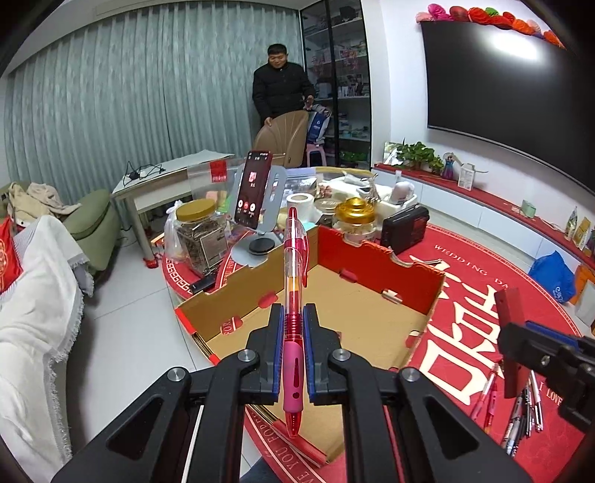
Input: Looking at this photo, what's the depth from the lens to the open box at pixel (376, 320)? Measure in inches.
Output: I'd say 13 inches.
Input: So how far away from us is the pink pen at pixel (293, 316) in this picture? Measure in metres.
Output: I'd say 0.12 metres.
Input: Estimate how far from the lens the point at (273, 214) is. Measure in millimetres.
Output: The point at (273, 214) sits about 426 millimetres away.
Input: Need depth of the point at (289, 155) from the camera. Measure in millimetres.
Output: The depth is 1503 millimetres.
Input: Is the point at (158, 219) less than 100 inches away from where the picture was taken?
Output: Yes.
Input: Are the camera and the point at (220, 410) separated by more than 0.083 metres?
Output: No.
